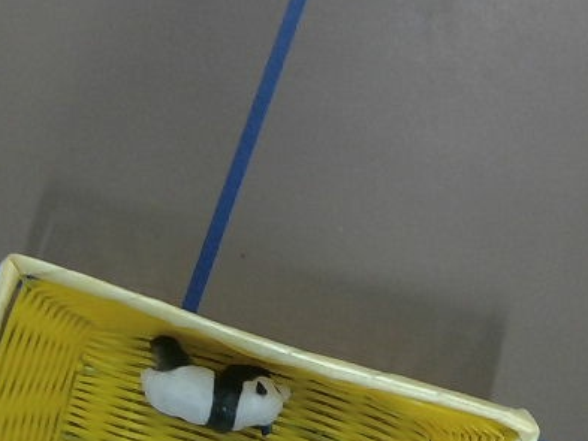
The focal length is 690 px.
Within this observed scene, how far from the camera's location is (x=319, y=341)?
431 millimetres

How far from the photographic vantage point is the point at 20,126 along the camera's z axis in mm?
434

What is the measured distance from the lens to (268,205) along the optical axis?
43.2 centimetres

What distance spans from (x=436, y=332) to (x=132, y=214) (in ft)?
0.67

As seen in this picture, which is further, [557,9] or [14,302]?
[557,9]

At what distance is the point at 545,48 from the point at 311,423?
275mm

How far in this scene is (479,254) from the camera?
43.1cm

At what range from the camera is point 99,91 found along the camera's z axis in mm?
433

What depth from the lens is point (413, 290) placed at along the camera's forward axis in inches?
16.97

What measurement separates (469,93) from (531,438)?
0.674ft

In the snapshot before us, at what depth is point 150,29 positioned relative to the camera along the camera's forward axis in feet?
1.42

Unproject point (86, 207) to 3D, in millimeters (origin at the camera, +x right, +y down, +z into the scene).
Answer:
(-130, -9, 433)

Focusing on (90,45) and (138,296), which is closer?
(138,296)

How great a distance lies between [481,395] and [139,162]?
0.26m

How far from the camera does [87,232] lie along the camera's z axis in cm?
43.3

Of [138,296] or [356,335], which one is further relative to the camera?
[356,335]

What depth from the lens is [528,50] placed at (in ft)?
1.41

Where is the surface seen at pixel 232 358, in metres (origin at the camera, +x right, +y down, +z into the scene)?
(-0.037, 0.083, 0.422)

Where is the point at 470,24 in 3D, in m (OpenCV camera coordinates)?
(0.112, -0.124, 0.431)

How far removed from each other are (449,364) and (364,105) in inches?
6.66

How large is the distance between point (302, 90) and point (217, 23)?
6.9 cm
